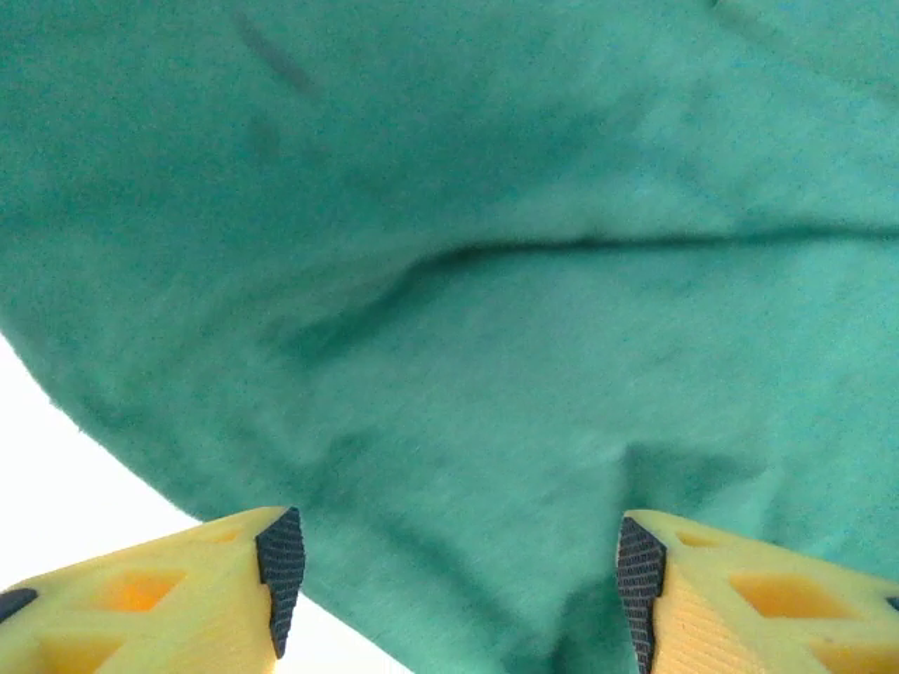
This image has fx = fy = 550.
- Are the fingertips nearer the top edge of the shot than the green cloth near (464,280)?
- no
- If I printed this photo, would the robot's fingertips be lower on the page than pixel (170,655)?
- no
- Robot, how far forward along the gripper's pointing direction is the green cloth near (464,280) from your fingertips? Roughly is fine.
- 11cm
